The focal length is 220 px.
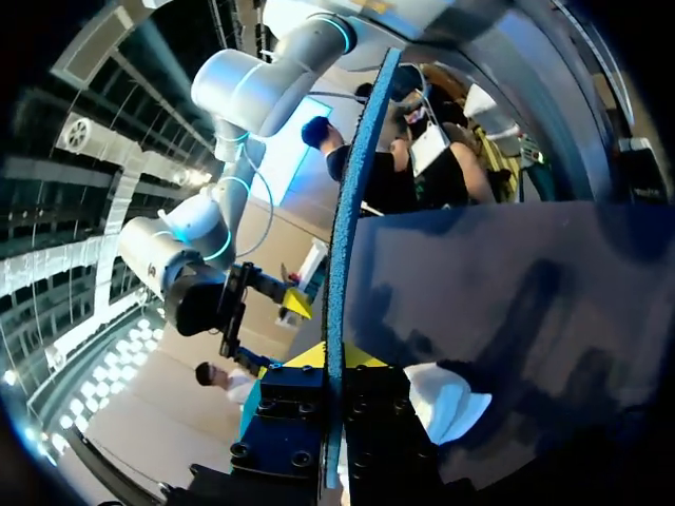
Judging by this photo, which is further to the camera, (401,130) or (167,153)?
(167,153)

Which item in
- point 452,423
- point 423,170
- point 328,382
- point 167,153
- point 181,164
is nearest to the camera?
point 328,382

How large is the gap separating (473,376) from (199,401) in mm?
2374

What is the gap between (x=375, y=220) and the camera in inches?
32.45

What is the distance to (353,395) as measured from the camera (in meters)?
0.071

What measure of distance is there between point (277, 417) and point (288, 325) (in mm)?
1947

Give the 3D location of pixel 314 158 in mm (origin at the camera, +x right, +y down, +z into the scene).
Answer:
(-187, -887, 1849)

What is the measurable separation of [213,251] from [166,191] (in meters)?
6.236

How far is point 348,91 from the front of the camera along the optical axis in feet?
6.169

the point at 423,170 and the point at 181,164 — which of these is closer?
the point at 423,170

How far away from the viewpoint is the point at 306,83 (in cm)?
28.0

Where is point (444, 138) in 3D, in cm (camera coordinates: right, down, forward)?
(53.4, -58.7, 88.8)

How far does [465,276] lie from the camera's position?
13.00 inches

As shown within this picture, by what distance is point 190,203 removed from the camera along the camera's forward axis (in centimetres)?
37.4

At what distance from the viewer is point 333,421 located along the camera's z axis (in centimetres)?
7.6

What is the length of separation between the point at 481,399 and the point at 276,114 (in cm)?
47.6

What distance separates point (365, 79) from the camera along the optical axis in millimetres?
1876
